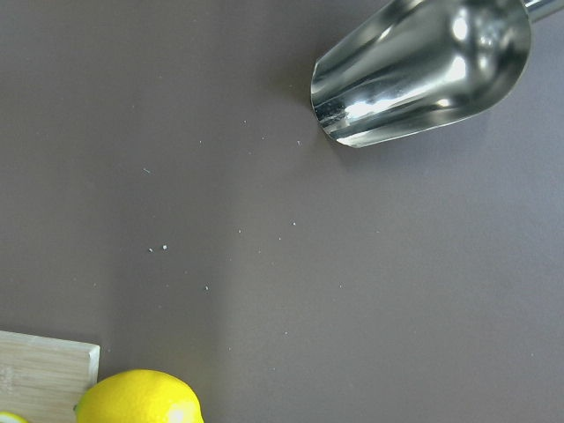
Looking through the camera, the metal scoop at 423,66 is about 11.4 in away.
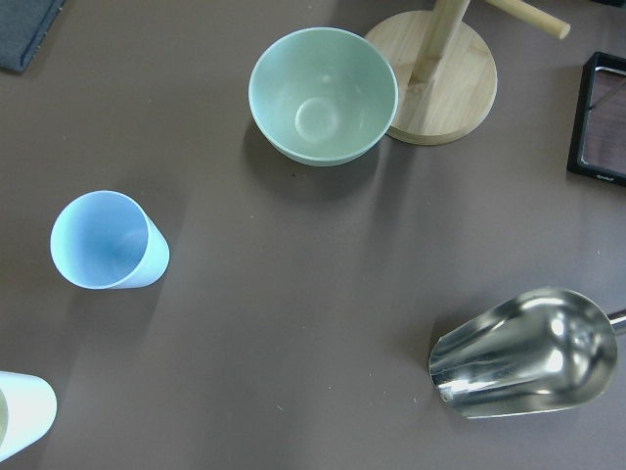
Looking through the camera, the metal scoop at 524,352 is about 15.1 in away.
